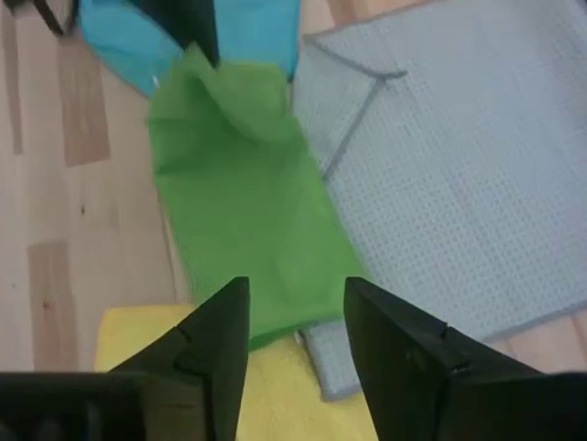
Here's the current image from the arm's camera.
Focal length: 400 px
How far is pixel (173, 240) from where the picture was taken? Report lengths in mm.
363
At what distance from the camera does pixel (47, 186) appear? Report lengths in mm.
373
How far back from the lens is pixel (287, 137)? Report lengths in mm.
363
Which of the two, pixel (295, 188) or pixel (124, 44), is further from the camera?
pixel (124, 44)
